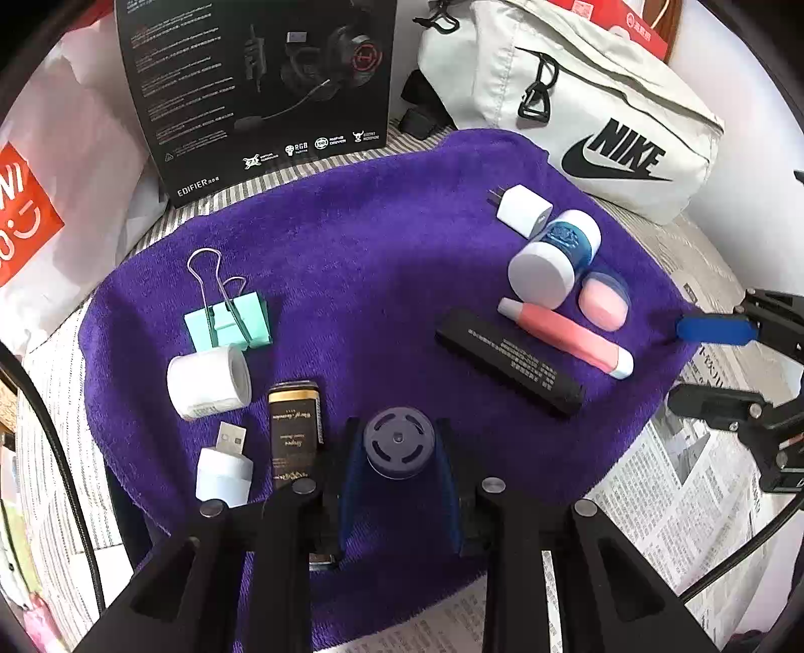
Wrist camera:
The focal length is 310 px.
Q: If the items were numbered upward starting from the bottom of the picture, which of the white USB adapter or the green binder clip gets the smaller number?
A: the white USB adapter
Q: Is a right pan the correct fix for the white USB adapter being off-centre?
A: no
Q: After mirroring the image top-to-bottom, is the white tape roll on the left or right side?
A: left
